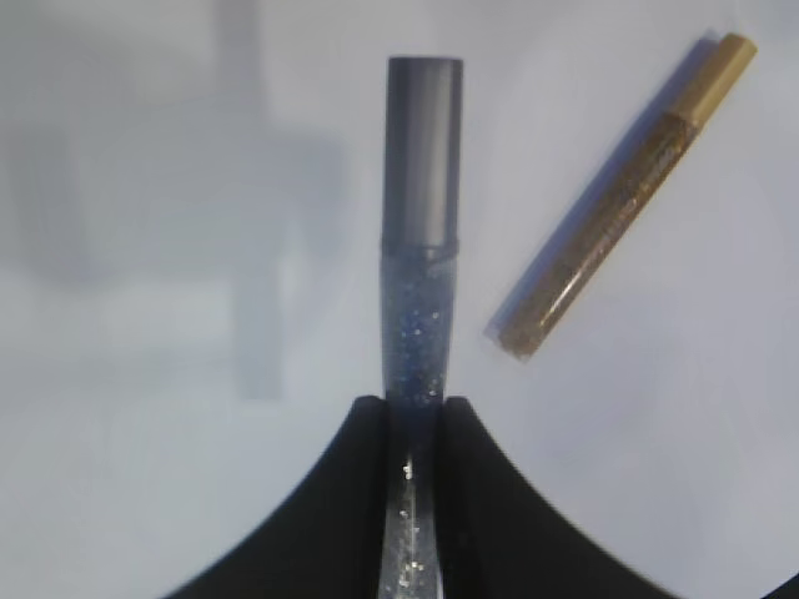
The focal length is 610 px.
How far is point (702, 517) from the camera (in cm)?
26.0
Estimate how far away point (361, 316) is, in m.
0.212
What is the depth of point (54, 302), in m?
0.196
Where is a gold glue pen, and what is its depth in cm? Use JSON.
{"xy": [606, 221], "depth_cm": 20.6}
